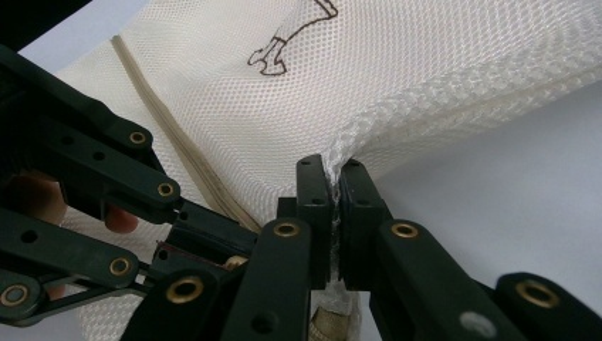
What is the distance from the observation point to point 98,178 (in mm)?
85

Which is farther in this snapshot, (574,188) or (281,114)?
(281,114)

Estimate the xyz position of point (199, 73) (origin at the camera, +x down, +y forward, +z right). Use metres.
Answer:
(-0.074, 0.236, -0.077)

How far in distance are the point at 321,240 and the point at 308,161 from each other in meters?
0.032

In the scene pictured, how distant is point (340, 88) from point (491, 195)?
9.9 cm

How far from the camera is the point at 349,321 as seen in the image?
9.4 cm

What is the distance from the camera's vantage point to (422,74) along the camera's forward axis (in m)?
0.168

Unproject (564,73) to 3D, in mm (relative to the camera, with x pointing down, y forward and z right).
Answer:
(-33, 105, 91)

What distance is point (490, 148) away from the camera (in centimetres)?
15.5

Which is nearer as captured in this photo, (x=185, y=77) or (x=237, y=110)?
(x=237, y=110)

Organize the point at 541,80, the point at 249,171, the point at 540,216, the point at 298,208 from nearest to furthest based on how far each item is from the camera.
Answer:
1. the point at 298,208
2. the point at 541,80
3. the point at 540,216
4. the point at 249,171

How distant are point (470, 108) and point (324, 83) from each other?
99 millimetres

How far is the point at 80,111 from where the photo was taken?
0.085 metres

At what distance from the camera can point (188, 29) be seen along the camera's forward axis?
270 mm

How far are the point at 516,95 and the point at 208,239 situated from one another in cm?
11.3

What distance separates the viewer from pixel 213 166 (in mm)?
188

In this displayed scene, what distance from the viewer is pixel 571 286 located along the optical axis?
4.61 inches
